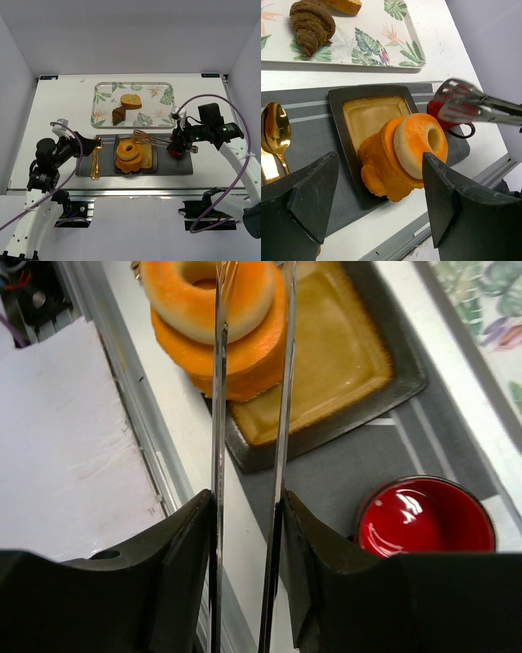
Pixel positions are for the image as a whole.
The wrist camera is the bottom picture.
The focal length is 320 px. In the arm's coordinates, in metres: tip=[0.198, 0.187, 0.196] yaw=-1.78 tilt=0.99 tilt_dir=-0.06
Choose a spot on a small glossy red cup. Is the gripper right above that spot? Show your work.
Small glossy red cup: pixel (424, 514)
Spot straight below the gripper: (297, 493)
Error right in the picture ≈ 0.116 m
Error up in the picture ≈ -0.018 m
Picture right, in the arm's axes = (cos(yaw), sin(yaw)) = (cos(-1.78), sin(-1.78)) = (-0.208, -0.978)
Picture up, in the arm's axes = (-sin(yaw), cos(yaw)) = (0.978, -0.208)
Move = error right × picture right + error up × picture up = 0.116 × (-0.208, -0.978) + (-0.018) × (0.978, -0.208) = (-0.042, -0.110) m
Goal = tip + move = (0.198, 0.187) + (-0.042, -0.110) = (0.156, 0.077) m
Distance to move = √((-0.042)² + (-0.110)²) = 0.118 m
Lined up (within 0.02 m)? 0.118 ≥ 0.02, so no
